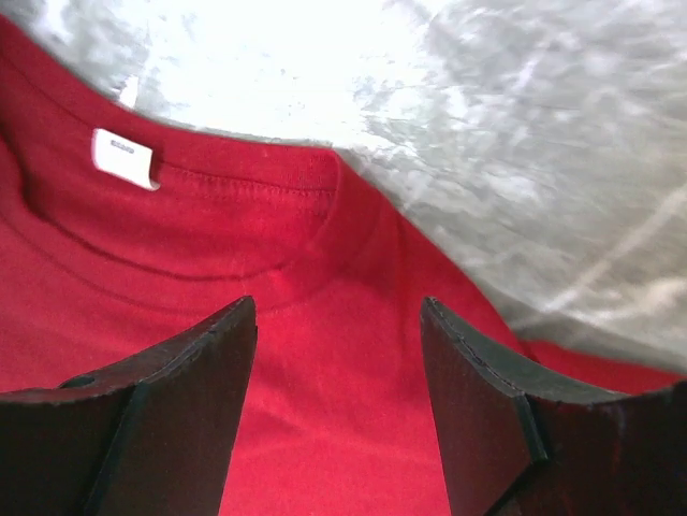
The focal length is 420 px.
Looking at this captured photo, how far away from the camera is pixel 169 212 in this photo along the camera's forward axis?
18.4 cm

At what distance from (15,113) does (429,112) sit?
17.1cm

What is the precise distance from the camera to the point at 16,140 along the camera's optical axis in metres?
0.180

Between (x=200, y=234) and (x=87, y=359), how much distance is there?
10.9 centimetres

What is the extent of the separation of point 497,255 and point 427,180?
44 mm

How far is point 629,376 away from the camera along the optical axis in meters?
0.177

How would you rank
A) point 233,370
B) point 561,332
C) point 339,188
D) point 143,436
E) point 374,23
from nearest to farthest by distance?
point 143,436 < point 233,370 < point 374,23 < point 339,188 < point 561,332

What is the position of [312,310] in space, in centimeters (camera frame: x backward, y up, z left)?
(-19.3, -2.5, 1.8)

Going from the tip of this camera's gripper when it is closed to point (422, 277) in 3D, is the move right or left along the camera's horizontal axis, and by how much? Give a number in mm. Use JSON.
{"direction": "right", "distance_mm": 35}

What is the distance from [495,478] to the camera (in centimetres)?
7.4

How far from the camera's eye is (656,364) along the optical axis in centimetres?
18.6

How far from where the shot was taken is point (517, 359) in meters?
0.091

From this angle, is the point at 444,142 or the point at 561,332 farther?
the point at 561,332

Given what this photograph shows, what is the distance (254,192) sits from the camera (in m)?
0.175

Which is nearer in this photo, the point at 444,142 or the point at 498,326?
the point at 444,142

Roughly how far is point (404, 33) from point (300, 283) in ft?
0.350

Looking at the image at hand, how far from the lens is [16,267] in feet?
0.688

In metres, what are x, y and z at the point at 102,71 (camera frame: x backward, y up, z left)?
(-0.166, 0.073, 0.099)

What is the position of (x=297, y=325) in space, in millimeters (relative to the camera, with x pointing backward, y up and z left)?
(-198, -32, 25)

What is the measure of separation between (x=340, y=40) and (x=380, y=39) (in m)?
0.014

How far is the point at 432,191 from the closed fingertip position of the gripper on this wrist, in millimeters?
60

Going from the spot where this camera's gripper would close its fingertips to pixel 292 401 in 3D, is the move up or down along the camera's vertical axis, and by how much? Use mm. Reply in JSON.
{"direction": "down", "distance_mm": 53}

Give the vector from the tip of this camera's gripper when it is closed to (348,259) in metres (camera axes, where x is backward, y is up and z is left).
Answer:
(-0.028, 0.017, -0.004)

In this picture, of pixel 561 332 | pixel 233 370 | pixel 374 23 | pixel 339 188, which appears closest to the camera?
pixel 233 370

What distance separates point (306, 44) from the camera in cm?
15.1

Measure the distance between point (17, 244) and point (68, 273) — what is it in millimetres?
26

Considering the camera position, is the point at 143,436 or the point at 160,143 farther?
the point at 160,143
